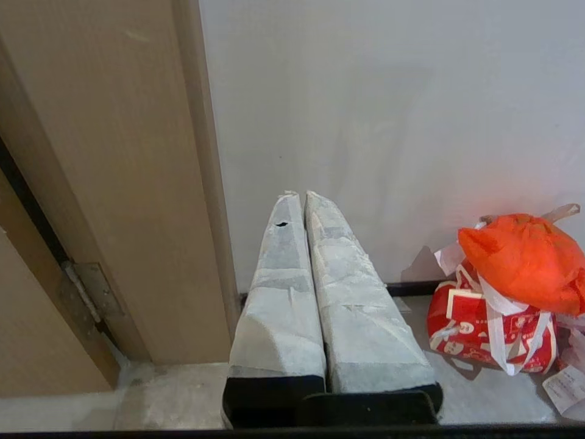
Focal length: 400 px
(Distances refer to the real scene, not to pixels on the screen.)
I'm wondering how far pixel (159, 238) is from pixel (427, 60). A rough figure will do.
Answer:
Taking depth into account, pixel (427, 60) and pixel (159, 238) are 48 cm apart.
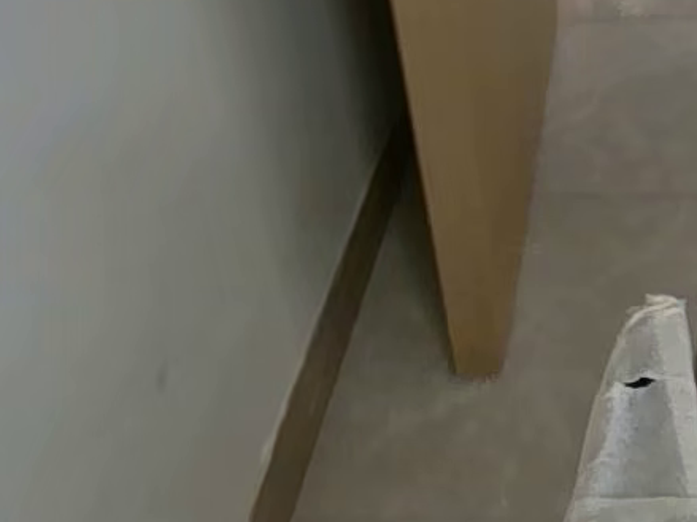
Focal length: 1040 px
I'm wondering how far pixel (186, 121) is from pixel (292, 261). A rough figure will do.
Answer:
Taking depth into account, pixel (292, 261) and pixel (186, 121) are 28 cm apart.
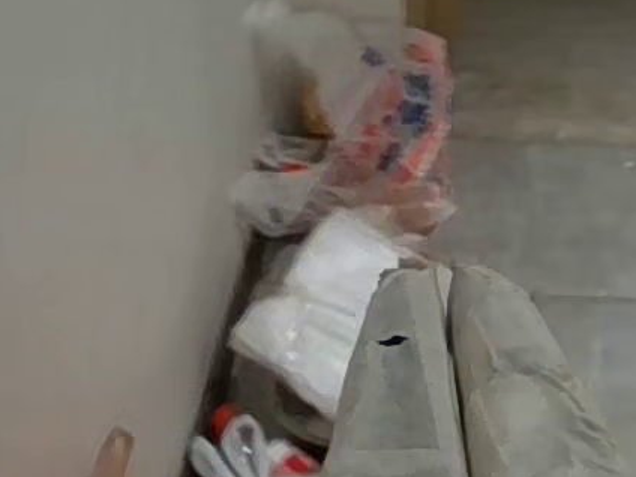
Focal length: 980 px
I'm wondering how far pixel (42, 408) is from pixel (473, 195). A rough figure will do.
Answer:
Taking depth into account, pixel (473, 195) and pixel (42, 408) are 89 cm apart.
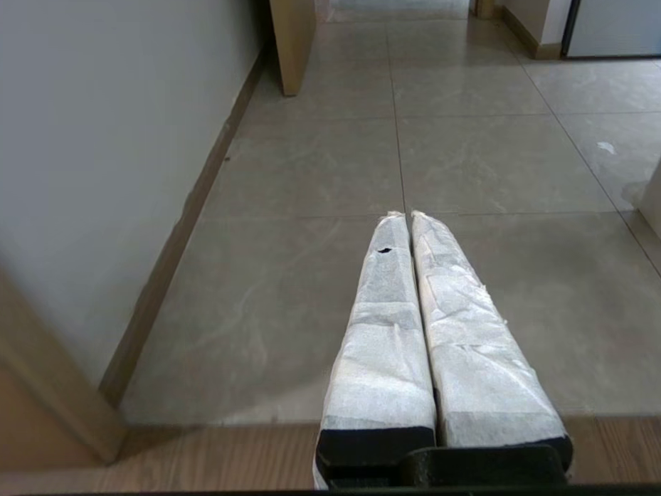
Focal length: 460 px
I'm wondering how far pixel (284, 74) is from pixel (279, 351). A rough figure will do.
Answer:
Taking depth into account, pixel (279, 351) and pixel (284, 74) are 129 cm apart.
